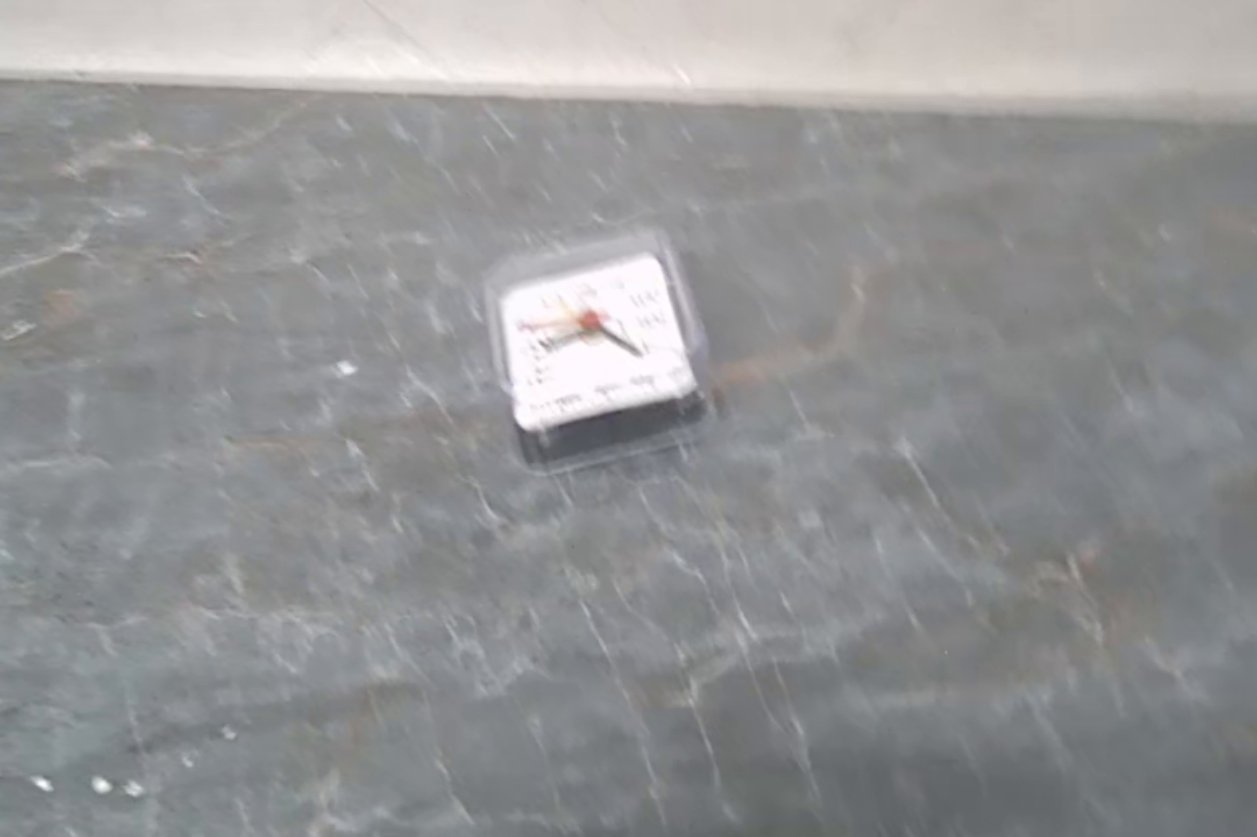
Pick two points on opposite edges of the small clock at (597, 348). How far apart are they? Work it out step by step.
Physical span: about 5.8 cm
Edge pixels: (500, 371), (695, 326)
Apparent span = sqrt((695 - 500)^2 + (371 - 326)^2) = 200 px
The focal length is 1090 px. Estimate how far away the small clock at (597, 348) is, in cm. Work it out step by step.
Distance = focal length * physical span / apparent span = 1090 * 5.8 / 200 = 31.6 cm
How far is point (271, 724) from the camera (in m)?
0.257
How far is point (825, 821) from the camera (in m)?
0.241
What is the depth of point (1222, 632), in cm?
27.6
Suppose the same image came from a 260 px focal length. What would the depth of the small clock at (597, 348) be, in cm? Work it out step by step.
Distance = focal length * physical span / apparent span = 260 * 5.8 / 200 = 7.5 cm
